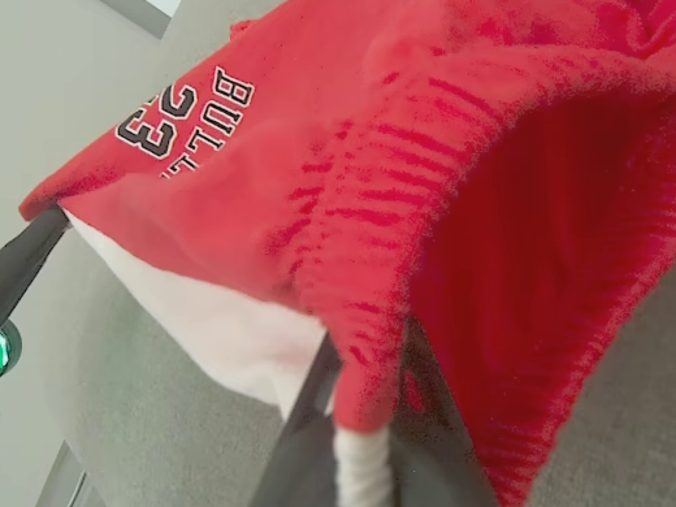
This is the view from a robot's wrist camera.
The distance from the camera to the surface at x=589, y=410 comes out to 14.2 cm.
By my estimate, the surface at x=573, y=485 is 13.8 cm from the camera.
Taking depth into account, the surface at x=598, y=411 and the surface at x=573, y=485 are 1.8 cm apart.
